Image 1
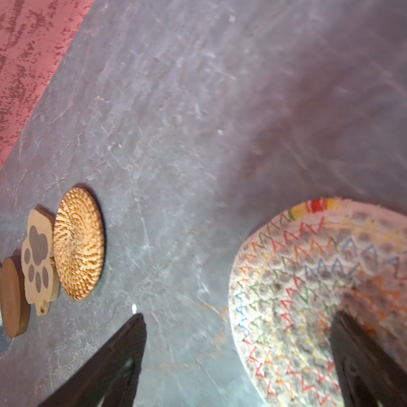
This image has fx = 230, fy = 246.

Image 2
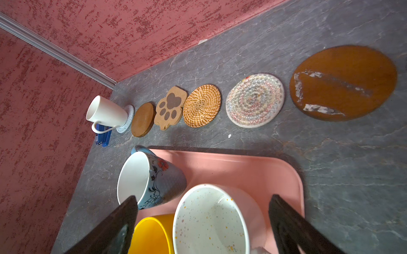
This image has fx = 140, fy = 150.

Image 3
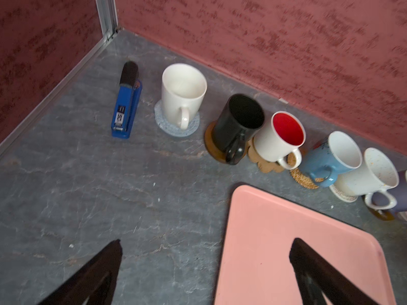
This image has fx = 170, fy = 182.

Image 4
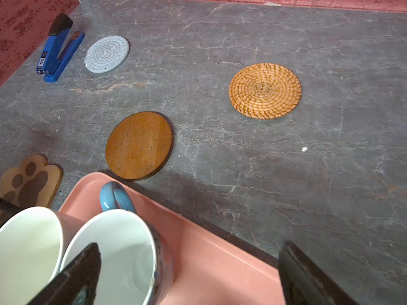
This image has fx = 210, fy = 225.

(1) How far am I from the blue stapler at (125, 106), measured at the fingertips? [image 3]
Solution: 314 millimeters
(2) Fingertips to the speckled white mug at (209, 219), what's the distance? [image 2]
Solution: 157 millimeters
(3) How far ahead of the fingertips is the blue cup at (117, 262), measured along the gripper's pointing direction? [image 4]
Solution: 92 millimeters
